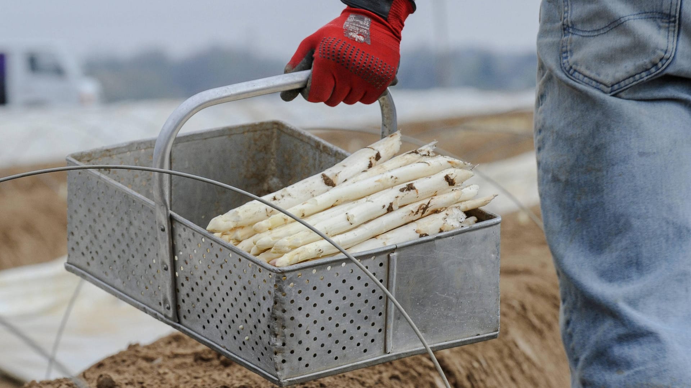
[request] please estimate depth for pixel x=603, y=184
[reply] Looks like 95.5 cm.
[request] distance camera the perforated metal basket at x=252, y=289
[reply] The perforated metal basket at x=252, y=289 sits about 99.2 cm away.
[request] What is the depth value of the white asparagus spear at x=378, y=226?
[reply] About 104.4 cm.
[request] distance from the perforated metal basket at x=252, y=289 to the white asparagus spear at x=378, y=226?
[reply] About 14.2 cm apart.
[request] Can you estimate how far the bundle of white asparagus at x=358, y=204 is from the curved metal handle at x=186, y=116?
[reply] About 19.1 cm apart.
